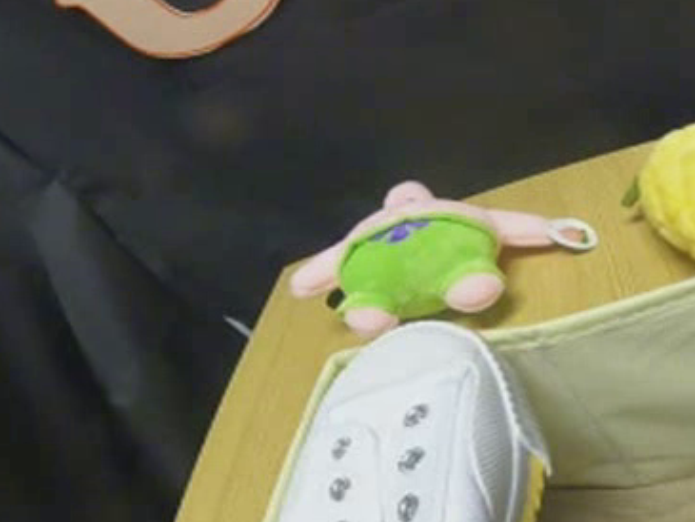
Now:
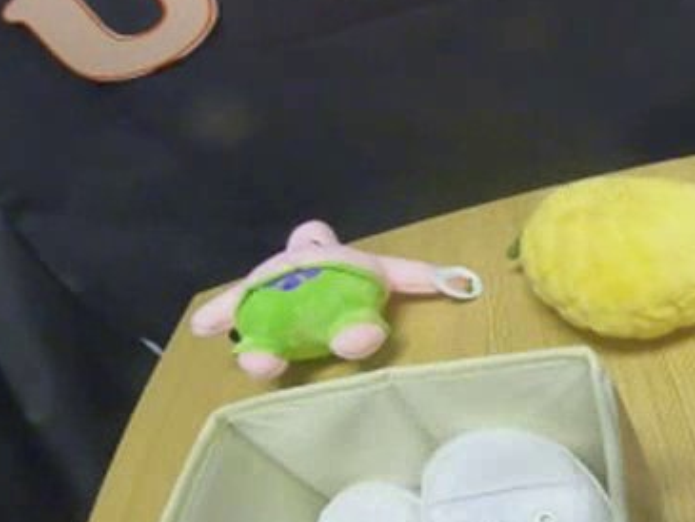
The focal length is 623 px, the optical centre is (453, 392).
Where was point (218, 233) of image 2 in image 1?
[299, 207]
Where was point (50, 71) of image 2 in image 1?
[114, 52]
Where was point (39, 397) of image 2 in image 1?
[123, 377]
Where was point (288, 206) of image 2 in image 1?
[369, 177]
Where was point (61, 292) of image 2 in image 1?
[141, 277]
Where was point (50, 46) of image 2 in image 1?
[111, 28]
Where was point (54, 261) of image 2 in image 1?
[132, 246]
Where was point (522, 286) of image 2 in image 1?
[644, 233]
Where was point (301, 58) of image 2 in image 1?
[380, 21]
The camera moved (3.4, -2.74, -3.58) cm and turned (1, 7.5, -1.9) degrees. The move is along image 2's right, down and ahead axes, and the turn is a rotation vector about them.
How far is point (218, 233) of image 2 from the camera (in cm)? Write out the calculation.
Same point in image 1: (299, 207)
Lens distortion: too large to triangulate
Depth ≈ 83.3 cm
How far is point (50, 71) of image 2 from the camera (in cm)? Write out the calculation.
Same point in image 1: (114, 52)
Lens distortion: too large to triangulate
Depth ≈ 59.4 cm
